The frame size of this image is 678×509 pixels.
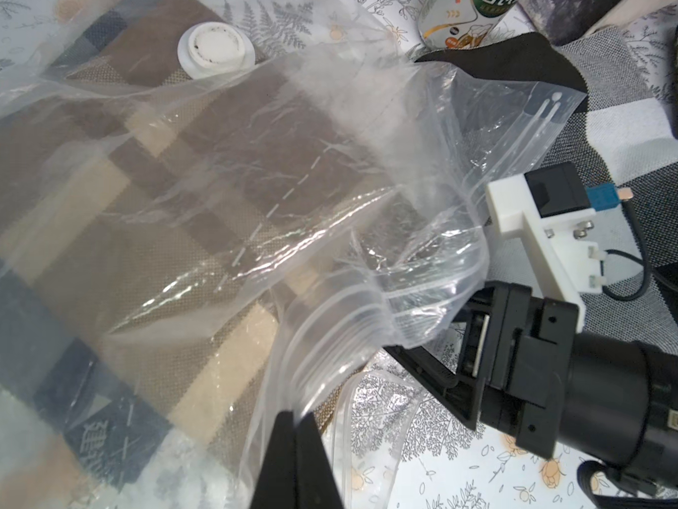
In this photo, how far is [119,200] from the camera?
0.202 metres

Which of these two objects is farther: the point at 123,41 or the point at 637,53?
the point at 637,53

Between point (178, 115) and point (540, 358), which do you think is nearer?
point (540, 358)

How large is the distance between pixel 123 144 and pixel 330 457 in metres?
0.262

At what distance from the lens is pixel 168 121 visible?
0.748 ft

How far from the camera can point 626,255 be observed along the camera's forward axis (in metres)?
0.343

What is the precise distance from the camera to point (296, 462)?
0.076 metres

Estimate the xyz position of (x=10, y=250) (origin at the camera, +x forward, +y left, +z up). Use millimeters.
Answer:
(185, 208, 2)

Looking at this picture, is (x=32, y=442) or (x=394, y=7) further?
(x=394, y=7)

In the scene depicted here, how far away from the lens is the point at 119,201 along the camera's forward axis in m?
0.202

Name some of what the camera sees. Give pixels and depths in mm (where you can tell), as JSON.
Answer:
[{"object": "vacuum bag", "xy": [329, 105]}, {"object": "round white valve cap", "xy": [218, 50], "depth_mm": 262}, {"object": "folded scarf", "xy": [136, 227]}]

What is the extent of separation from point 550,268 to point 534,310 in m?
0.030

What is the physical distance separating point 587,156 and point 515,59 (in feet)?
0.355

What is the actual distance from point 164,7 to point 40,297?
0.246 meters

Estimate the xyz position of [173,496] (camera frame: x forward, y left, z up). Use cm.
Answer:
(22.9, 11.6, -15.6)

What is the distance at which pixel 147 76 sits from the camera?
0.240 metres

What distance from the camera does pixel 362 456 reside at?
0.273 metres

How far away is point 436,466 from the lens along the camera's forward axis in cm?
29.1
